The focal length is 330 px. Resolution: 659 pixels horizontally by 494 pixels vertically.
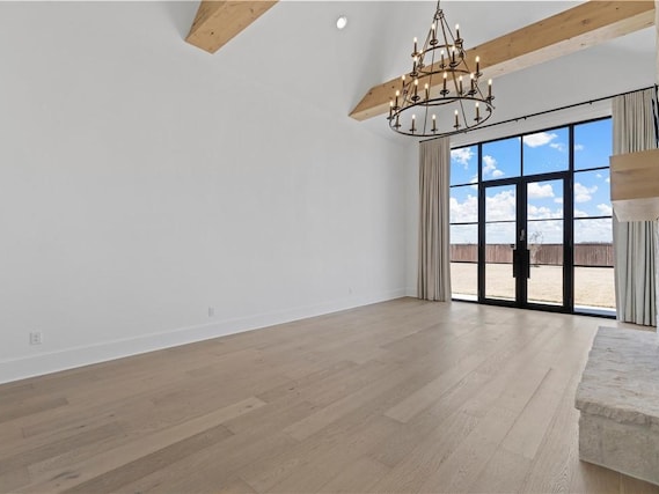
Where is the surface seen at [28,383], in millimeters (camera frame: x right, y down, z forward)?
(-2483, 1125, 2677)

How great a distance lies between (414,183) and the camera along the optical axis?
739 cm

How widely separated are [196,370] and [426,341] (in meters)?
2.51

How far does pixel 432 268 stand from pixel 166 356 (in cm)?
521

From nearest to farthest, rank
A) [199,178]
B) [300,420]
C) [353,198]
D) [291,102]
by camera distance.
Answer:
1. [300,420]
2. [199,178]
3. [291,102]
4. [353,198]

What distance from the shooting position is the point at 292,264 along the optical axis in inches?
199

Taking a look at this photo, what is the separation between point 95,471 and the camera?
1.64 metres

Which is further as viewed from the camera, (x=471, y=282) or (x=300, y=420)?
(x=471, y=282)

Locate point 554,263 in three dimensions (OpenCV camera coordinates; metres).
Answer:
(3.76, 0.27, 5.72)

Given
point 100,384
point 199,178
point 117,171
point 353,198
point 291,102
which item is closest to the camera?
point 100,384

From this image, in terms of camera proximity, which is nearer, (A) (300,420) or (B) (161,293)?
(A) (300,420)

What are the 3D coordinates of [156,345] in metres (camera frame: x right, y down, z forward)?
(-1.87, 1.07, 3.56)

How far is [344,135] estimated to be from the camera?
6.04 metres

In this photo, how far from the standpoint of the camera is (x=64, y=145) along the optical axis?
9.80 feet

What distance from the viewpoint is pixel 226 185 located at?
13.9 feet

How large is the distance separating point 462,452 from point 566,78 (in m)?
5.94

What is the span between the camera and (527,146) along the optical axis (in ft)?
19.7

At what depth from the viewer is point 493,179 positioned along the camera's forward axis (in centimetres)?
642

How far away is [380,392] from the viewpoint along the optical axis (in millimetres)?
2552

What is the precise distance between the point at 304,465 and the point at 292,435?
280 millimetres

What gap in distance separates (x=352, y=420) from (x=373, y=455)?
365 mm

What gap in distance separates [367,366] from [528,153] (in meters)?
5.08
